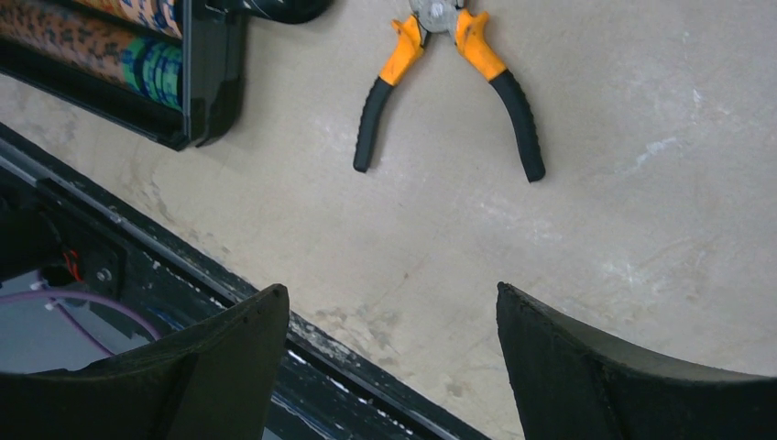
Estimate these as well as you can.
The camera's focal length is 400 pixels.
The straight-line distance between the gripper tips and the pliers seen at (478, 49) is 0.13 m.
